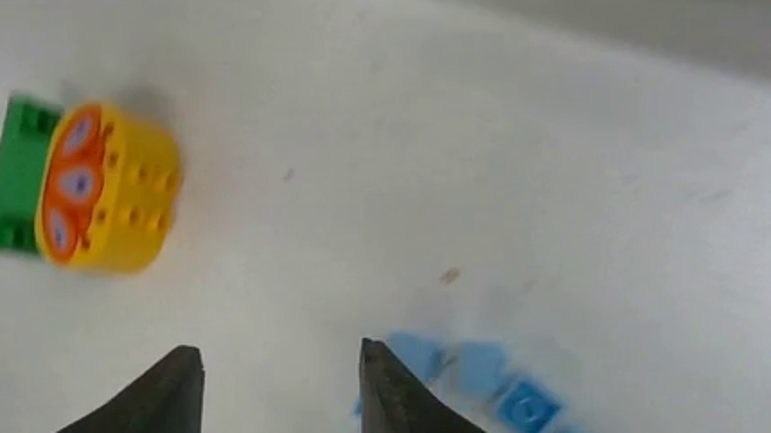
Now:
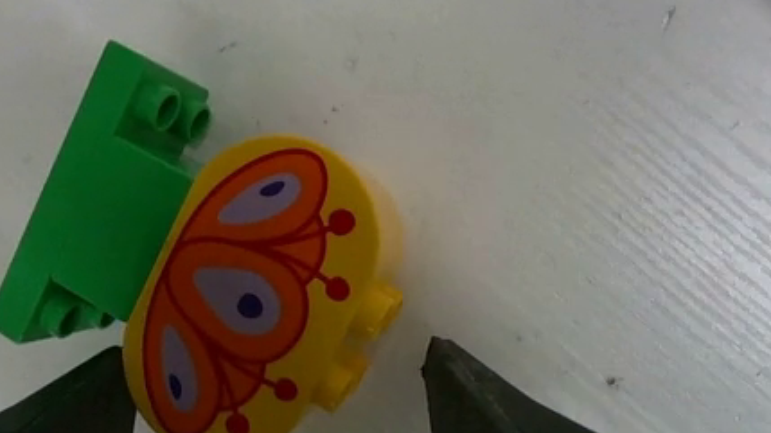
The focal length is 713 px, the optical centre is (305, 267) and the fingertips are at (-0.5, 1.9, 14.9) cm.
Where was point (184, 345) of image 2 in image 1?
[59, 215]
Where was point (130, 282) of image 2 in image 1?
[34, 198]
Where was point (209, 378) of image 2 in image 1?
[71, 225]
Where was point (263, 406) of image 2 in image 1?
[95, 229]
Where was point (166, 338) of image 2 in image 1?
[51, 215]
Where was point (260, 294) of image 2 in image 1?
[84, 177]
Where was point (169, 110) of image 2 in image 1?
[46, 119]
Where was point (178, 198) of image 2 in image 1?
[48, 150]
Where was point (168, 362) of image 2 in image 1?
[54, 225]
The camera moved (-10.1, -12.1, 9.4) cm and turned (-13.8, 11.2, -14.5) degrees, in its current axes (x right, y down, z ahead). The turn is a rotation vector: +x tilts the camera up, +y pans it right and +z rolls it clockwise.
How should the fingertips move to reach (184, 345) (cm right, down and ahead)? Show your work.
In image 1: (59, 215)
Lens distortion: small
With the camera's turn undone = (59, 215) rotated by (13.8, -11.2, 14.5) degrees = (-83, -68)
Parallax in y = -68 - 345 = -413 px
Pixels from centre = -68 - 267 = -335 px
Depth = (focal length * move down - pixels from centre * move ahead) / parallax = (713 * (-12.1) - (-335) * 9.4) / (-413) = (-8627.3 - (-3149)) / (-413) = -5478.3 / (-413) = 13.3 cm
Right of the camera = (x - centre x) * depth / focal length = (184 - 305) * 13.3 / 713 = -2.3 cm
Down from the camera = (y - centre y) * depth / focal length = (345 - 267) * 13.3 / 713 = 1.5 cm
Offset = (right, down, depth) - fingertips = (-2.3, 1.5, 13.3) - (-0.5, 1.9, 14.9) = (-1.8, -0.4, -1.6) cm
Would closing now pinch that exact spot? maybe
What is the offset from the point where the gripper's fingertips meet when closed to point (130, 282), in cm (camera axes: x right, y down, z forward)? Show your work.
In image 1: (34, 198)
Lens distortion: small
With the camera's turn undone = (34, 198) rotated by (13.8, -11.2, 14.5) degrees = (-111, -98)
Parallax in y = -98 - 282 = -380 px
Pixels from centre = -98 - 267 = -365 px
Depth = (focal length * move down - pixels from centre * move ahead) / parallax = (713 * (-12.1) - (-365) * 9.4) / (-380) = (-8627.3 - (-3431)) / (-380) = -5196.3 / (-380) = 13.7 cm
Right of the camera = (x - centre x) * depth / focal length = (130 - 305) * 13.7 / 713 = -3.4 cm
Down from the camera = (y - centre y) * depth / focal length = (282 - 267) * 13.7 / 713 = 0.3 cm
Offset = (right, down, depth) - fingertips = (-3.4, 0.3, 13.7) - (-0.5, 1.9, 14.9) = (-2.9, -1.6, -1.2) cm
Would closing now pinch that exact spot? no
